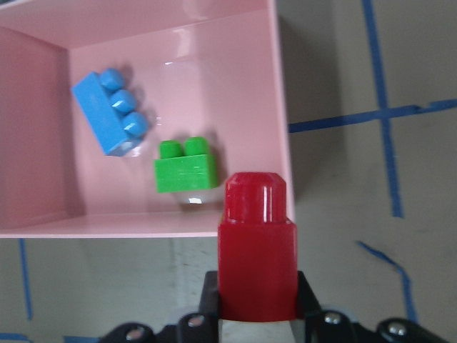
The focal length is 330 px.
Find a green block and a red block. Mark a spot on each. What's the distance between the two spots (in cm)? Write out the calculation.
Green block: at (184, 171), depth ≈ 35.6 cm
Red block: at (258, 236), depth ≈ 13.9 cm
Difference across the image ≈ 6.6 cm
Depth difference = 35.6 − 13.9 = 21.7 cm
Distance = √(difference across the image² + depth difference²) = √(6.6² + 21.7²) = 22.7 cm
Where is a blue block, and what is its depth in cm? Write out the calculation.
Location: (105, 103)
Opposite edges: (92, 72), (131, 148)
Size in the image = √((131 − 92)² + (148 − 72)²) = 85 px
Actual size ≈ 9.8 cm
Distance from the camera = focal length × actual size / size in the image = 330 × 9.8 / 85 = 38.0 cm
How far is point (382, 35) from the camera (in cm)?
33.5
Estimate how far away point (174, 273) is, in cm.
40.1
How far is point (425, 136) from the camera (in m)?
0.324
